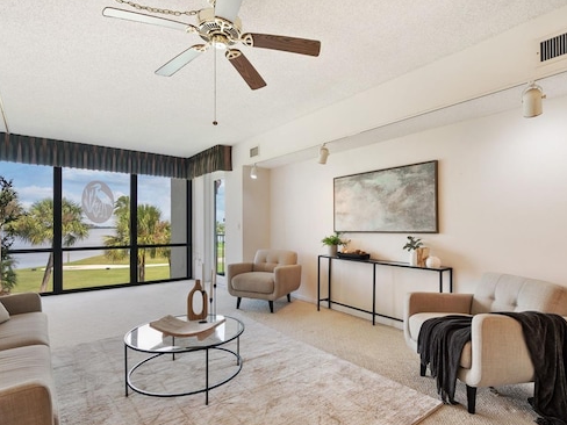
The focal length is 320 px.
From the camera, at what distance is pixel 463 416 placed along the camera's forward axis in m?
1.93

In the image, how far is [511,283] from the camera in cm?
242

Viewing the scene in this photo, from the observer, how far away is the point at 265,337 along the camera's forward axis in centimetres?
333

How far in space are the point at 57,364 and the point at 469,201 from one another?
4.06 metres

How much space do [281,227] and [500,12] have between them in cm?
403

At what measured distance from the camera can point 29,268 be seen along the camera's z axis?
17.9 ft

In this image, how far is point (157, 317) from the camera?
13.8 ft

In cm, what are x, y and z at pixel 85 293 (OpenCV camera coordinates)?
(-346, 142, 575)

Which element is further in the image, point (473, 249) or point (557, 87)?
point (473, 249)

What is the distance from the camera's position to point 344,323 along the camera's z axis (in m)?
3.86

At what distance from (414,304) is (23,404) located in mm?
2487

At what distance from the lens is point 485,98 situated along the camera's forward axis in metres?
2.59

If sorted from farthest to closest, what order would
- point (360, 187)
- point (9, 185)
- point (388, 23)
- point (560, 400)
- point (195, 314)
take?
point (9, 185) > point (360, 187) > point (195, 314) > point (388, 23) > point (560, 400)

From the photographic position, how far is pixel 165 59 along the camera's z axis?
2891 millimetres

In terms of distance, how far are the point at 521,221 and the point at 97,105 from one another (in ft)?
15.2

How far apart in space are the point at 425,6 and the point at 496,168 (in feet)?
5.42

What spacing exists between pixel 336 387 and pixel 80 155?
5.67 metres

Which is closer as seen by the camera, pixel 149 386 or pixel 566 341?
pixel 566 341

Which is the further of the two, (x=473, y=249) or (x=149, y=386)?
(x=473, y=249)

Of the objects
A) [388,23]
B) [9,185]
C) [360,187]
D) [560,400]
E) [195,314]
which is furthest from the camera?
[9,185]

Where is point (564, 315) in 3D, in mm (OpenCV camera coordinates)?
(1883, 691, 2078)

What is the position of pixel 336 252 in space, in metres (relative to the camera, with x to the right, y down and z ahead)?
(0.72, 0.55, 4.32)

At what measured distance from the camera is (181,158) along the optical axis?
6897 millimetres
